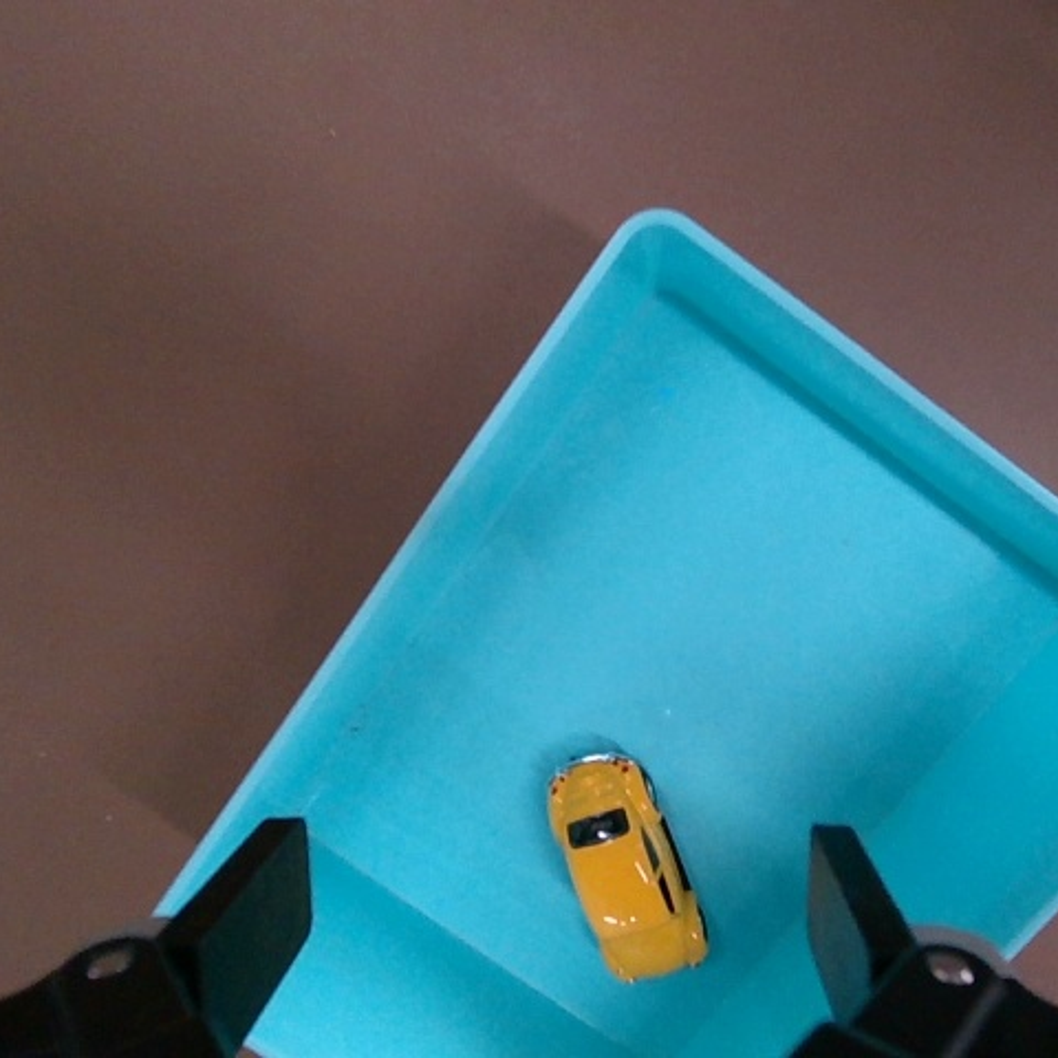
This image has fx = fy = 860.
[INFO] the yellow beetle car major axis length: 10.3 cm
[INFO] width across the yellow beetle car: 4.6 cm
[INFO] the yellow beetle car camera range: 35.9 cm
